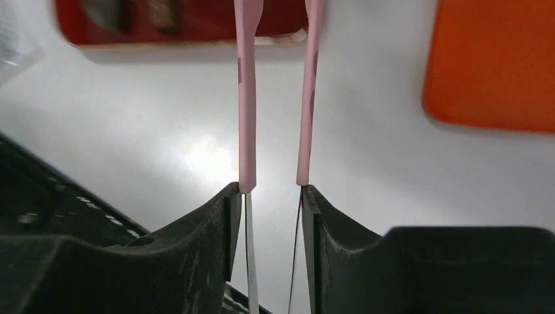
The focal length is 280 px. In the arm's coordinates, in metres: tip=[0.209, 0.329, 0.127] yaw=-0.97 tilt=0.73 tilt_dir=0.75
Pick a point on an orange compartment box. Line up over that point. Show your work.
Orange compartment box: pixel (490, 75)
Going straight down, the gripper lands at: (294, 155)
Offset right in the image ≈ 0.166 m
Offset up in the image ≈ 0.072 m
Image right, in the arm's axes = (cos(yaw), sin(yaw)) = (cos(-0.97), sin(-0.97)) = (0.565, -0.825)
Image up, in the arm's axes = (-sin(yaw), cos(yaw)) = (0.825, 0.565)
Move = offset right × image right + offset up × image up = 0.166 × (0.565, -0.825) + 0.072 × (0.825, 0.565) = (0.153, -0.096) m
New position = tip + move = (0.209, 0.329) + (0.153, -0.096) = (0.362, 0.233) m
Distance to move = √(0.153² + (-0.096)²) = 0.181 m
Lined up before the move (within 0.02 m)? 0.181 ≥ 0.02, so no
